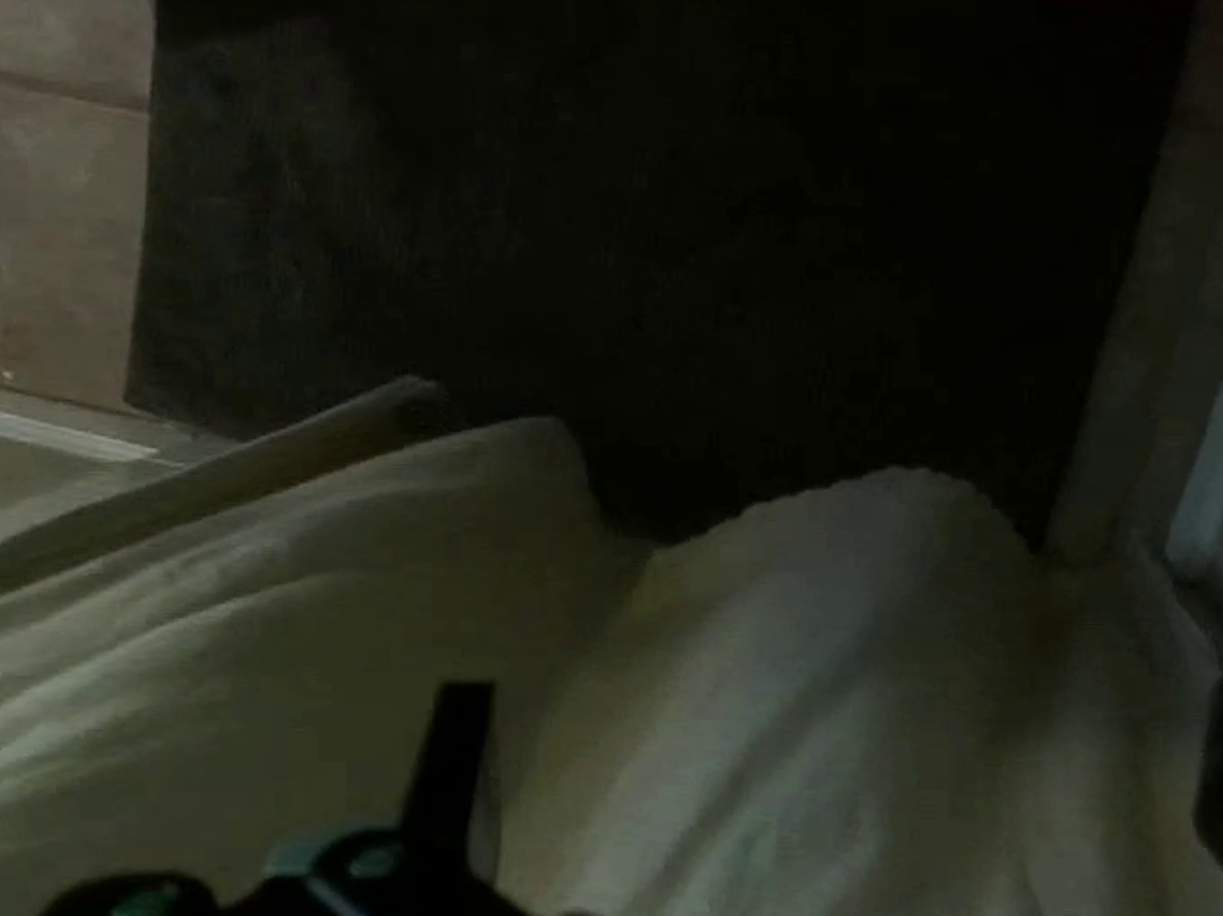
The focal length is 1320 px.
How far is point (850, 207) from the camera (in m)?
1.100
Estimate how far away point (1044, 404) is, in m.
1.118
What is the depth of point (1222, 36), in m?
1.013
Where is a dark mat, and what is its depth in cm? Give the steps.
Position in the image: (623, 224)
Opposite edges: (151, 160), (1123, 267)
Apparent span = sqrt((1123 - 151)**2 + (267 - 160)**2) = 978 px
True span ~ 85.5 cm
Depth = focal length * true span / apparent span = 1320 * 85.5 / 978 = 115.4 cm
